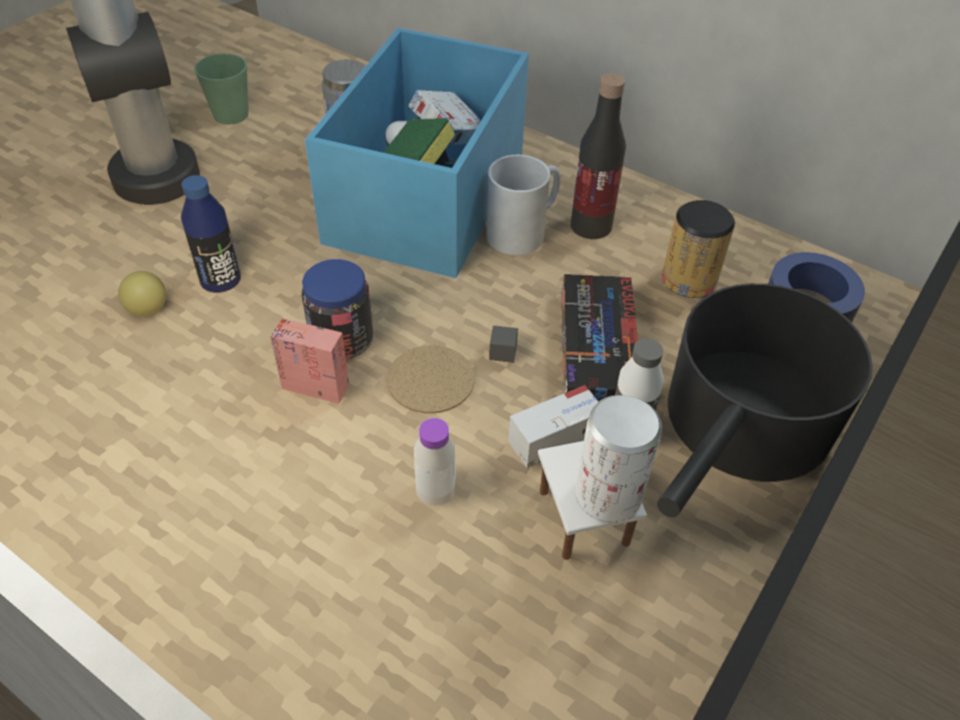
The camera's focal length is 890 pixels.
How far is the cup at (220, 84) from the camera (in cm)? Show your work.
Physical size: about 10.9 cm
Edges: (219, 53), (223, 123)
Size in the image = sqrt((223 - 219)^2 + (123 - 53)^2) = 70 px
Distance = focal length * physical size / size in the image = 890 * 10.9 / 70 = 138.6 cm
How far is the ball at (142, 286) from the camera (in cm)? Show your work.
Physical size: about 5.4 cm
Edges: (142, 271), (142, 315)
Size in the image = 315 - 271 = 44 px
Distance = focal length * physical size / size in the image = 890 * 5.4 / 44 = 109.2 cm
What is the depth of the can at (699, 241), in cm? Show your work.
Physical size: about 12.5 cm
Edges: (686, 296), (710, 201)
Size in the image = sqrt((710 - 686)^2 + (296 - 201)^2) = 98 px
Distance = focal length * physical size / size in the image = 890 * 12.5 / 98 = 113.5 cm
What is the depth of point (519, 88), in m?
1.247
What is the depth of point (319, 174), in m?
1.130
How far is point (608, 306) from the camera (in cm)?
110.2
